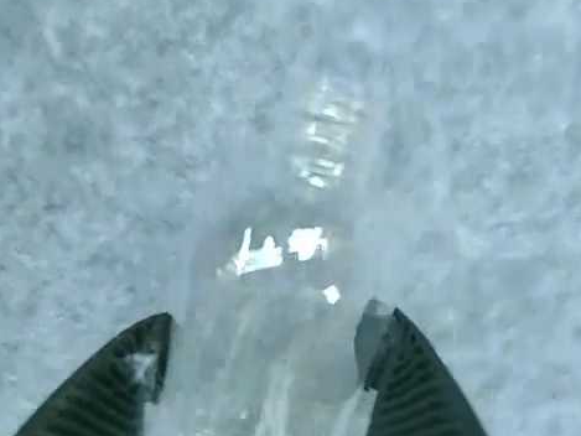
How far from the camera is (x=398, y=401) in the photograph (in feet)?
0.319

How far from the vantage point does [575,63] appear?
11.2 cm

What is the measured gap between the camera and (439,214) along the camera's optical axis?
12.5 centimetres

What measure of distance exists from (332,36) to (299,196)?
1.34 inches

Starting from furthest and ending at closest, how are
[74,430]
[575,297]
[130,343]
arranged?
[575,297], [130,343], [74,430]

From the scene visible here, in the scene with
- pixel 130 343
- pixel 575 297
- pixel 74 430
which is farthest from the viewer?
pixel 575 297

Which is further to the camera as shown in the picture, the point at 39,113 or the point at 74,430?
the point at 39,113

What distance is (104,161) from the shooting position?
0.120 metres

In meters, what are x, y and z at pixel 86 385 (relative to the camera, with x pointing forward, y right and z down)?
(0.094, -0.035, 0.029)

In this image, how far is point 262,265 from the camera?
0.130m

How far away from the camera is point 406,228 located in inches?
4.98

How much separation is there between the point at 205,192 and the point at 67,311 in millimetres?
47

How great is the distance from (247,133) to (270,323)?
45mm

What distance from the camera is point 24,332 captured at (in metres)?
0.137

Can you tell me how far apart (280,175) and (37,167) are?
0.174ft

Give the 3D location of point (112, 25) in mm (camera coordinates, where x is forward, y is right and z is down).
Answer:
(109, -35, -38)

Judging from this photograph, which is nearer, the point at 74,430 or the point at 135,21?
the point at 74,430

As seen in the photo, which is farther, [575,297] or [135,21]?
[575,297]

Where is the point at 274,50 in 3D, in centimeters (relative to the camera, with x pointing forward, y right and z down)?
(11.1, -0.3, -3.3)

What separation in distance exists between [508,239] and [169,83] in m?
0.082

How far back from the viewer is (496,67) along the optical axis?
0.113 m

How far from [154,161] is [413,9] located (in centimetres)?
6.1

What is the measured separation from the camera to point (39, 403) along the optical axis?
14.6cm
